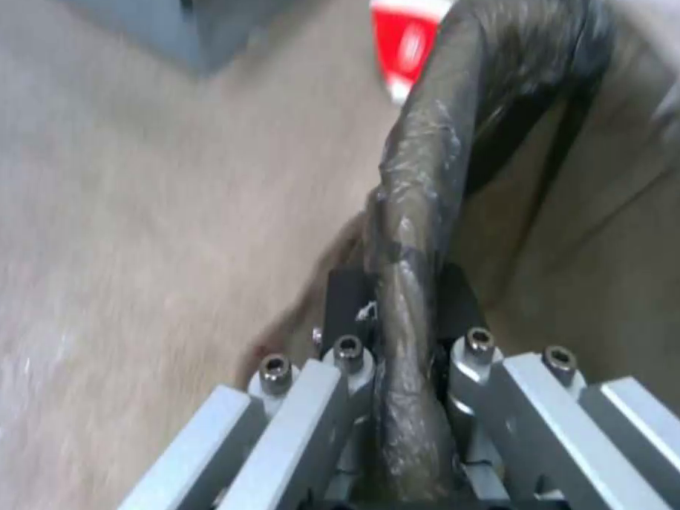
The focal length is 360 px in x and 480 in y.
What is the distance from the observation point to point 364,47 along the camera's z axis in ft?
2.235

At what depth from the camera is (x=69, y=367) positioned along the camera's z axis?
345mm

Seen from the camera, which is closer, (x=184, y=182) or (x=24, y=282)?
(x=24, y=282)

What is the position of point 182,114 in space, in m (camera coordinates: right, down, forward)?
(-0.227, -0.152, 0.530)

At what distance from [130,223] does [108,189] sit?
0.054 metres

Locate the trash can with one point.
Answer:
(431,175)

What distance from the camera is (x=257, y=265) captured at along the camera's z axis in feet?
1.419

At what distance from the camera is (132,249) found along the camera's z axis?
16.33 inches

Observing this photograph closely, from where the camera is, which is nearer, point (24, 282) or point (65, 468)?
point (65, 468)

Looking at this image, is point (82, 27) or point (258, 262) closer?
point (258, 262)

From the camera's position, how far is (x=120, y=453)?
31.6 centimetres

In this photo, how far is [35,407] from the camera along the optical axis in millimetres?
325

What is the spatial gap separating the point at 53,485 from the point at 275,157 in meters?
0.361

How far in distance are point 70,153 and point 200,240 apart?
0.201m

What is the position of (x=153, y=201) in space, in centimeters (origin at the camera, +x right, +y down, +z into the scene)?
(-23.0, -4.9, 45.1)

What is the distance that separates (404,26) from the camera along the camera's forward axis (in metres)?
0.551

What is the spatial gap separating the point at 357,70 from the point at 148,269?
0.426 m

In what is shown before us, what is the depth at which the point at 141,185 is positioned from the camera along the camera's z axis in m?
0.461
